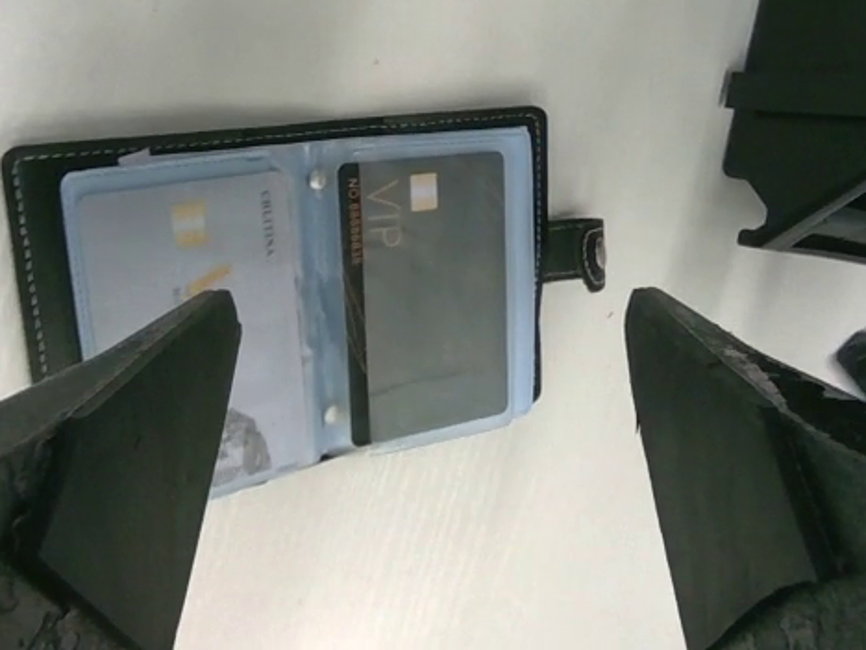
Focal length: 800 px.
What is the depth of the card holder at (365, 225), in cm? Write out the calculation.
True span ≈ 9.7 cm
Edge pixels: (297, 126), (323, 458)
Span in pixels = √((323 - 297)² + (458 - 126)²) = 333 px
Distance from the camera = focal length × true span / span in pixels = 800 × 9.7 / 333 = 23.3 cm
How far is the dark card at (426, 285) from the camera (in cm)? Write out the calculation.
True span ≈ 8.4 cm
Edge pixels: (420, 158), (434, 428)
Span in pixels = √((434 - 420)² + (428 - 158)²) = 270 px
Distance from the camera = focal length × true span / span in pixels = 800 × 8.4 / 270 = 24.9 cm
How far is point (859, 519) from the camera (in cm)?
6.8
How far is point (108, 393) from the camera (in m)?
0.094
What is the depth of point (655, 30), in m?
0.285
